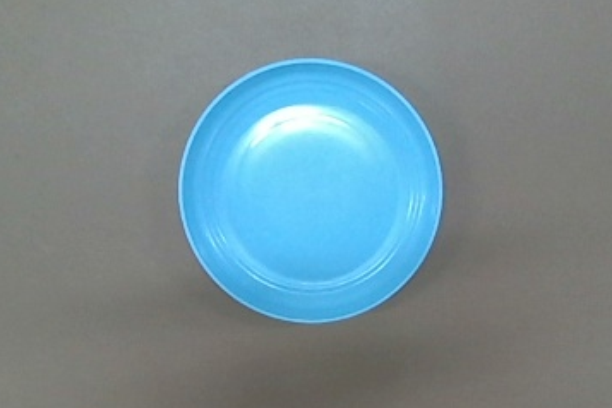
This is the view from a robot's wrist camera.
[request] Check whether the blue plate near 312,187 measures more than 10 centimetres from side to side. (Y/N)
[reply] Y.
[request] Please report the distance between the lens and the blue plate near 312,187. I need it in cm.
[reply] Around 51.3 centimetres.
